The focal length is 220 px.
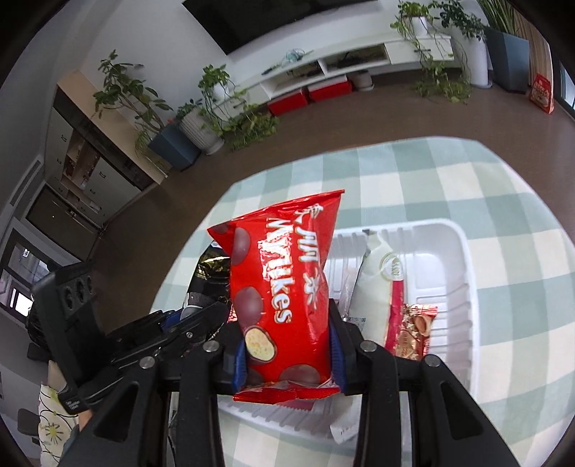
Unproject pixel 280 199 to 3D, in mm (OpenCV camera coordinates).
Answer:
(-12, -75, 322)

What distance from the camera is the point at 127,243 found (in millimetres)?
2149

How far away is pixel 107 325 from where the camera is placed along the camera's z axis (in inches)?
61.94

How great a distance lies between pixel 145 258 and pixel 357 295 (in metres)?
1.98

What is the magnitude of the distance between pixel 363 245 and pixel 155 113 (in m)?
2.42

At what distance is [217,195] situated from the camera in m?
1.47

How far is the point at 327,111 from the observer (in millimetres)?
1367

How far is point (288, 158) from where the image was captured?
127.4 cm

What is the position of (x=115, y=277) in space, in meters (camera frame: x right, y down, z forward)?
(-1.980, 0.319, 1.938)

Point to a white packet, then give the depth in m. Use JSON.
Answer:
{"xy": [373, 283], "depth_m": 0.158}

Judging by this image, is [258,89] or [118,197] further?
[118,197]

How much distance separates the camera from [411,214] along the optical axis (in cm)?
21.1

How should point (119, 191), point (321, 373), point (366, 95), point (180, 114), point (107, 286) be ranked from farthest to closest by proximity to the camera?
point (119, 191), point (107, 286), point (180, 114), point (366, 95), point (321, 373)

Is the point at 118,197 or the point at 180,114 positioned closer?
the point at 180,114

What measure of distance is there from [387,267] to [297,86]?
180.1 centimetres

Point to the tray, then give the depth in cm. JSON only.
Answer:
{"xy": [463, 251], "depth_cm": 14.2}

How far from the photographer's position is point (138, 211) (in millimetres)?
2431

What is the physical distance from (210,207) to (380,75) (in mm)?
1825

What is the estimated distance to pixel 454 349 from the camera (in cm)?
12.7
